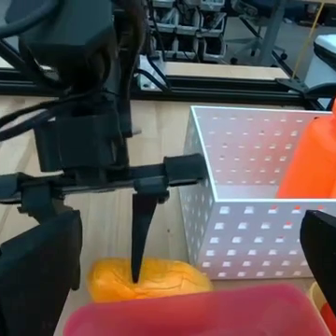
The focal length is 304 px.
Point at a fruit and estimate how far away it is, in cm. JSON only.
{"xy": [174, 278], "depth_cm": 25.3}
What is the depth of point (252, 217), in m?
0.238
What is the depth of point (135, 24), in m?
0.220
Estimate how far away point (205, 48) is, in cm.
212.0
